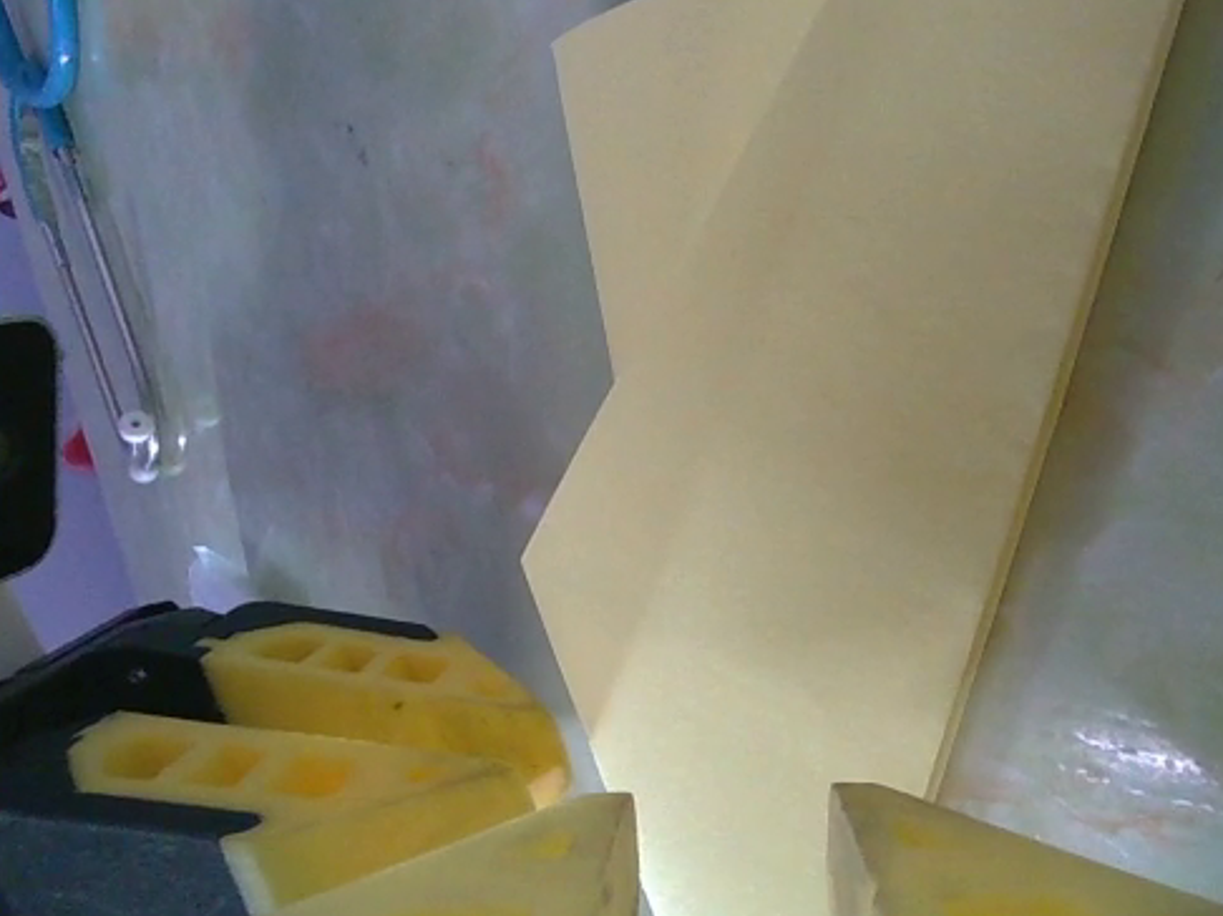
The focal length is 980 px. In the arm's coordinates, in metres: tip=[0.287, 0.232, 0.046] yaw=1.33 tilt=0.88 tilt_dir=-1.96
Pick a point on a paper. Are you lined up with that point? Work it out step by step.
Paper: at (771, 549)
Spot straight below the gripper: (946, 707)
Gap right in the picture ≈ -0.024 m
Gap up in the picture ≈ 0.014 m
Picture right, in the arm's axes = (cos(yaw), sin(yaw)) = (cos(1.33), sin(1.33)) = (0.238, 0.971)
Picture up, in the arm's axes = (-sin(yaw), cos(yaw)) = (-0.971, 0.238)
Move = gap right × picture right + gap up × picture up = -0.024 × (0.238, 0.971) + 0.014 × (-0.971, 0.238) = (-0.019, -0.020) m
Goal = tip + move = (0.287, 0.232) + (-0.019, -0.020) = (0.268, 0.212) m
Distance to move = √((-0.019)² + (-0.020)²) = 0.028 m
Lined up (within 0.02 m)? 0.028 ≥ 0.02, so no
